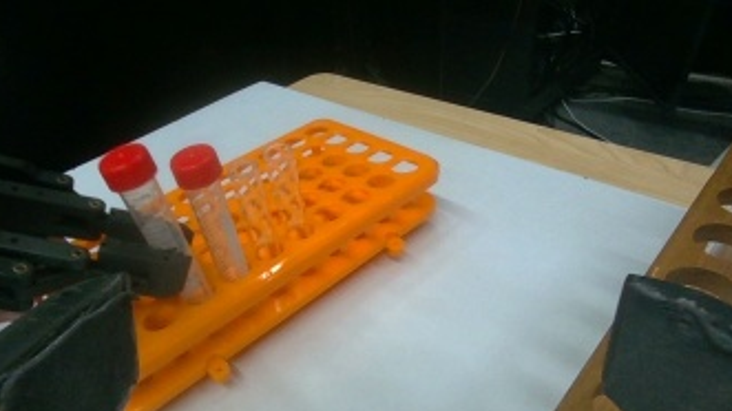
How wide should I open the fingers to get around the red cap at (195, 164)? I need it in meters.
0.019 m.

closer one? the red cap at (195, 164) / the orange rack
The red cap.

